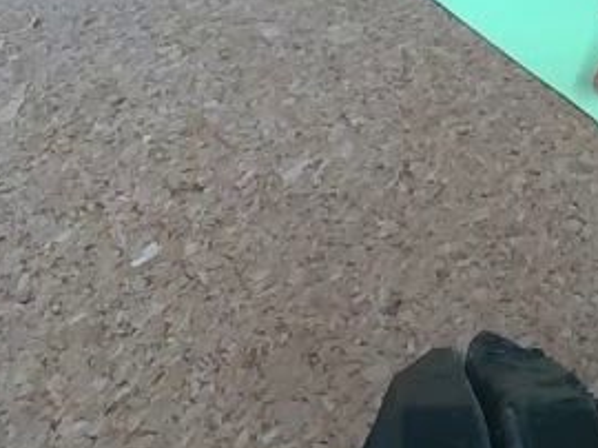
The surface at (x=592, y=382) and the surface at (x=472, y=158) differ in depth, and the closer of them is the surface at (x=592, y=382).
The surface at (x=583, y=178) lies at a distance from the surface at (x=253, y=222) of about 4.9 cm.
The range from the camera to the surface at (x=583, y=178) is 12.8 cm.
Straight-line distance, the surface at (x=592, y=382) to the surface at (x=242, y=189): 5.8 cm.
